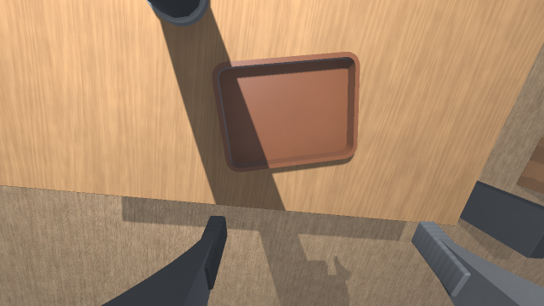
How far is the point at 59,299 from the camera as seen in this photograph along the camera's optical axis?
4.841 ft

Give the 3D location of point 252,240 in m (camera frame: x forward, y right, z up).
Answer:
(1.515, -0.143, -0.652)

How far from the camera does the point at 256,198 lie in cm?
42.4

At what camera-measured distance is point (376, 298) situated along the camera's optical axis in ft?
6.07

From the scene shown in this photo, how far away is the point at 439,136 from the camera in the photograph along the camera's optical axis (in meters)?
0.43

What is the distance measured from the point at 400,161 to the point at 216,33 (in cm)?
43.8

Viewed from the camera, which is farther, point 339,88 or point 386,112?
point 386,112

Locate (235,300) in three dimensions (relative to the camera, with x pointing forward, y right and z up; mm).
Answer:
(1666, -304, -1213)

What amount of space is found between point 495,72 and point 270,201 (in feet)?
1.70

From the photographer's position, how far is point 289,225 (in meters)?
1.51

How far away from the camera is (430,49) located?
37.6cm

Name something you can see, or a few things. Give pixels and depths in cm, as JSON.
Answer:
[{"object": "tray", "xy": [287, 110], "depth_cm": 37.5}]

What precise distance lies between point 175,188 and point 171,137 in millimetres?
102

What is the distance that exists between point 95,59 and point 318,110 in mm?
378

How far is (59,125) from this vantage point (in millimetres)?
342

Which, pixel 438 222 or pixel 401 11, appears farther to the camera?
pixel 438 222

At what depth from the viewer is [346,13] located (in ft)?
1.12

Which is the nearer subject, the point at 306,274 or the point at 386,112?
the point at 386,112
